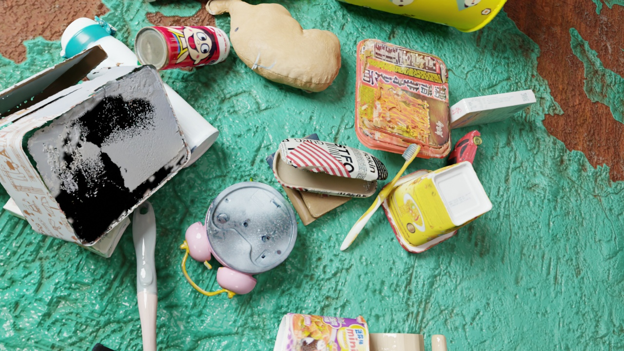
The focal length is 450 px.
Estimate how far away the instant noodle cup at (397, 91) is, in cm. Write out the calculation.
Edges: (399, 45), (399, 153)
Actual span across the view ~ 17.2 cm
Span in pixels = 153 - 45 = 108 px
Distance = focal length * actual span / span in pixels = 450 * 17.2 / 108 = 71.7 cm
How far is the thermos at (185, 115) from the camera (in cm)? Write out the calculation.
Edges: (68, 25), (208, 149)
Actual span across the view ~ 24.4 cm
Span in pixels = sqrt((208 - 68)**2 + (149 - 25)**2) = 187 px
Distance = focal length * actual span / span in pixels = 450 * 24.4 / 187 = 58.7 cm
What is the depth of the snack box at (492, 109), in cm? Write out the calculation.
Edges: (449, 115), (536, 101)
Actual span across the view ~ 15.0 cm
Span in pixels = sqrt((536 - 449)**2 + (115 - 101)**2) = 88 px
Distance = focal length * actual span / span in pixels = 450 * 15.0 / 88 = 76.7 cm
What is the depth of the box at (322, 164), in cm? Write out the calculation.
Edges: (273, 159), (387, 176)
Actual span across the view ~ 16.3 cm
Span in pixels = sqrt((387 - 273)**2 + (176 - 159)**2) = 115 px
Distance = focal length * actual span / span in pixels = 450 * 16.3 / 115 = 63.8 cm
